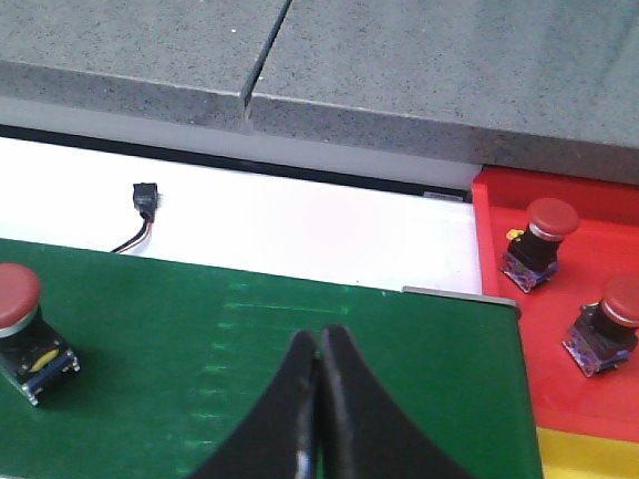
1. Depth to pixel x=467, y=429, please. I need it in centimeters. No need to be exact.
30 cm
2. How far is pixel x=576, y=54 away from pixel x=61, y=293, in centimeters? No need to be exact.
52 cm
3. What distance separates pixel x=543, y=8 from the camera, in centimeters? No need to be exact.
63 cm
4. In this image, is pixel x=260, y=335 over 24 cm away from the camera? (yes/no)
yes
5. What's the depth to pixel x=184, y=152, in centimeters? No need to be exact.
55 cm
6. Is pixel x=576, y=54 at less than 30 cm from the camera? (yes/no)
no
